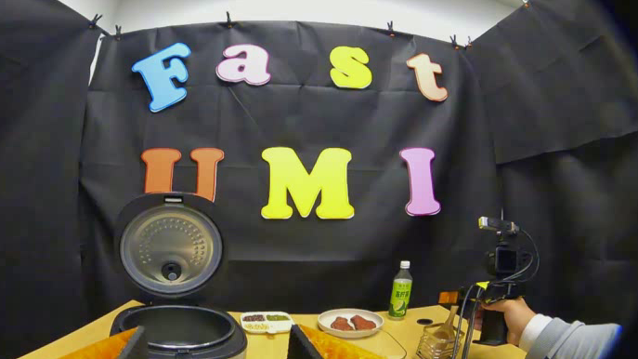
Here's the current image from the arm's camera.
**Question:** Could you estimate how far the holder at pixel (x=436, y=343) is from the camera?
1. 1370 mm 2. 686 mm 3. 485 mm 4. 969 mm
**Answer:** 3

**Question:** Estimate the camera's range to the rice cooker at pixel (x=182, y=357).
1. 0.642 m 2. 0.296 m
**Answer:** 2

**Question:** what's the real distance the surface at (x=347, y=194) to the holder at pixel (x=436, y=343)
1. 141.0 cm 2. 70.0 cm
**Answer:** 2

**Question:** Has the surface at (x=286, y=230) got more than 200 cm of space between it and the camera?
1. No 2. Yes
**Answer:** 1

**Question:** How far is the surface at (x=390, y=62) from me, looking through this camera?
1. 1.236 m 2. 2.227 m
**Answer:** 1

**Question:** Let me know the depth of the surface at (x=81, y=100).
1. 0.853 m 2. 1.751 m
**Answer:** 1

